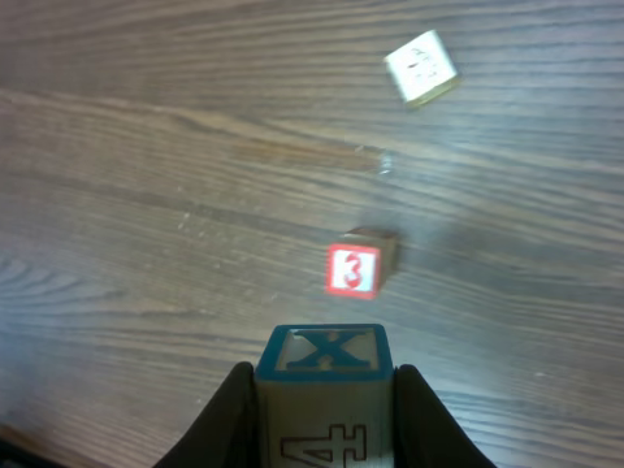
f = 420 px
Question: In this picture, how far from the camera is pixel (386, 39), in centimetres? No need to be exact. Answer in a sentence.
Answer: The distance between the lens and pixel (386, 39) is 28 cm.

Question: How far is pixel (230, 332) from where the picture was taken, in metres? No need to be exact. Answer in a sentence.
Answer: Pixel (230, 332) is at a depth of 0.35 m.

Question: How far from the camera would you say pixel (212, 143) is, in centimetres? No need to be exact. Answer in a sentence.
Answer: The camera sees pixel (212, 143) at a depth of 34 cm.

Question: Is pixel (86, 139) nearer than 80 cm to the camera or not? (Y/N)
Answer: Y

